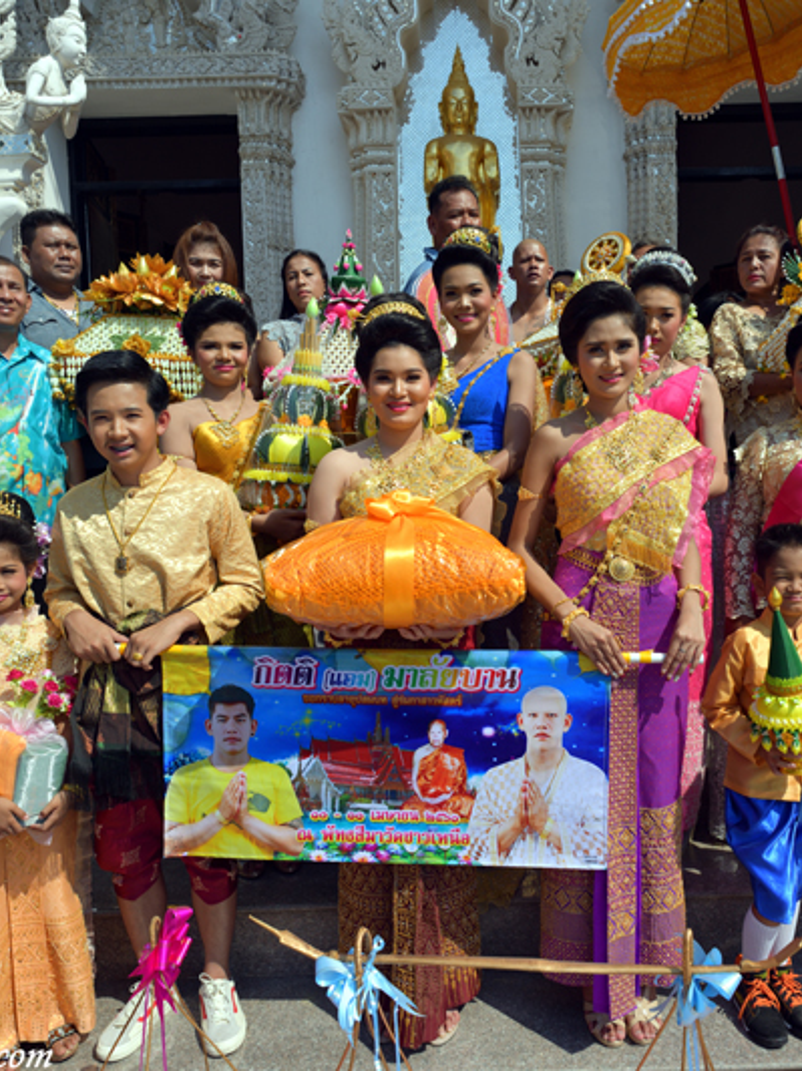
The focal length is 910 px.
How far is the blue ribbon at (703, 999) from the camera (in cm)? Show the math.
Opposite edges: (729, 971), (687, 1070)
Real span ≈ 21.2 cm
Span in pixels = sqrt((729 - 687)^2 + (1070 - 971)^2) = 108 px
Distance = focal length * real span / span in pixels = 910 * 21.2 / 108 = 178.6 cm
